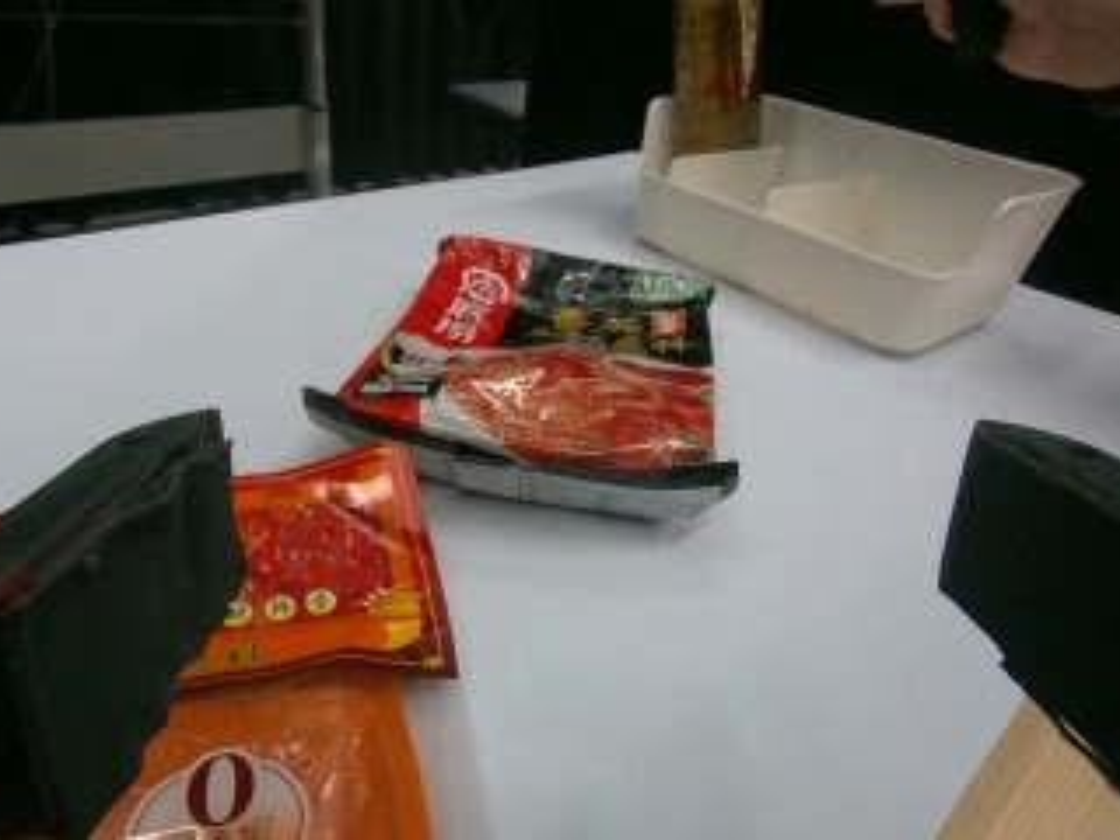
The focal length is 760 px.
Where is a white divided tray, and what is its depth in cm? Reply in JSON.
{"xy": [876, 222], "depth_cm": 52.0}
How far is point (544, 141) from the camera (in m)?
1.614
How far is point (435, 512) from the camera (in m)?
0.275
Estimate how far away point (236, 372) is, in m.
0.342
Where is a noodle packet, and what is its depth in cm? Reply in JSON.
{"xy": [537, 376], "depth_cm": 28.6}
